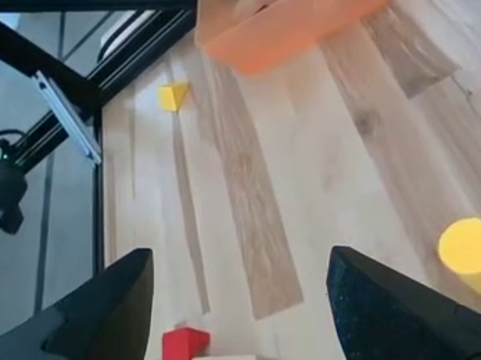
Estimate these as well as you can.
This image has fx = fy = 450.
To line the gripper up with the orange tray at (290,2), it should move 7.0 cm to the right and 7.6 cm up.
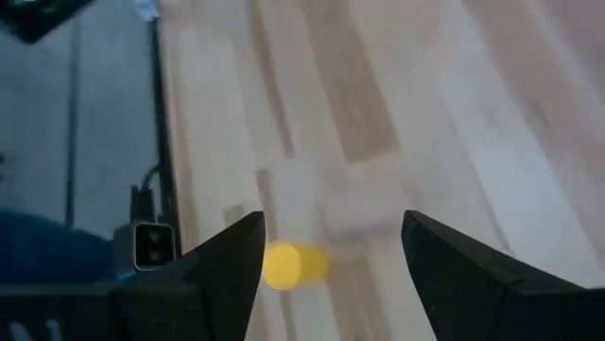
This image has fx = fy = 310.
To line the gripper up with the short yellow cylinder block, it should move 1.7 cm to the left and 6.7 cm down.
